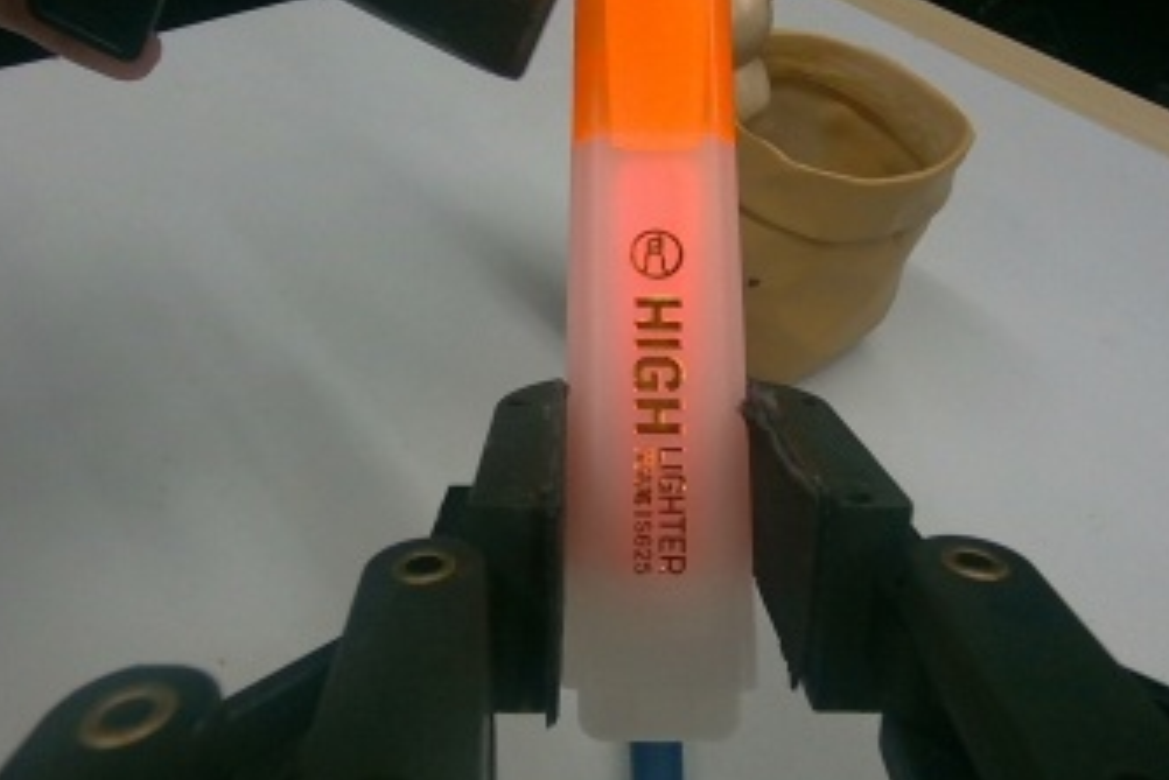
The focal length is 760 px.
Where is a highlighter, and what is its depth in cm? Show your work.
Position in the image: (656, 652)
Edges: (568, 362), (743, 362)
Apparent span = 743 - 568 = 175 px
Actual span ≈ 2.0 cm
Depth = focal length * actual span / apparent span = 760 * 2.0 / 175 = 8.7 cm
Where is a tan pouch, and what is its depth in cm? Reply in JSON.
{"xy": [852, 148], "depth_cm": 23.3}
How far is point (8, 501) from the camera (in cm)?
19.3
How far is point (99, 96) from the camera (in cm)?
30.9
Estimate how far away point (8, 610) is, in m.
0.176
